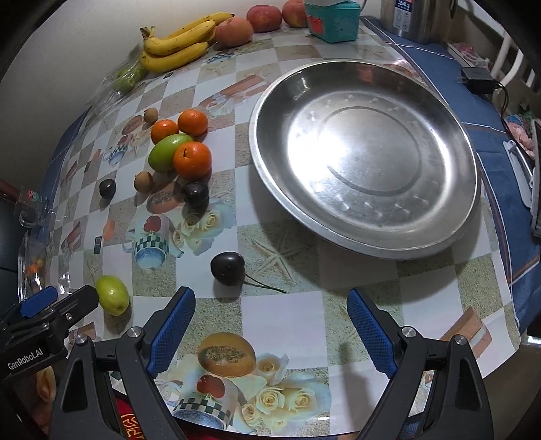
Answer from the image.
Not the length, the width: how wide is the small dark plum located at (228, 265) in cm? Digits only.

2.7

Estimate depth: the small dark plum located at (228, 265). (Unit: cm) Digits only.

15.6

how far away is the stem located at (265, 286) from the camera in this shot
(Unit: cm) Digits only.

16.5

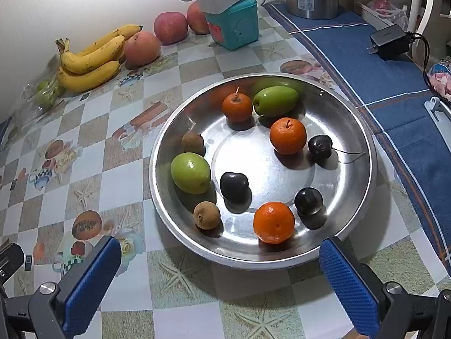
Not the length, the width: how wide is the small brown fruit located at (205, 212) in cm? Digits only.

2.4

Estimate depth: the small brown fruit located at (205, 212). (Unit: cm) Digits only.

21.4

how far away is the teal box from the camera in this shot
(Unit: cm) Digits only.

34.4

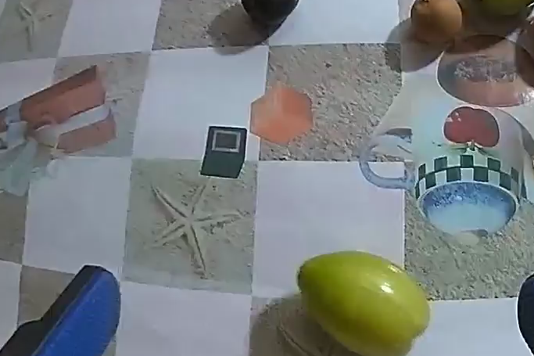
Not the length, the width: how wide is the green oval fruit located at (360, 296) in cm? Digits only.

3.6

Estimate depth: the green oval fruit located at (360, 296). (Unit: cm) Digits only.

16.7

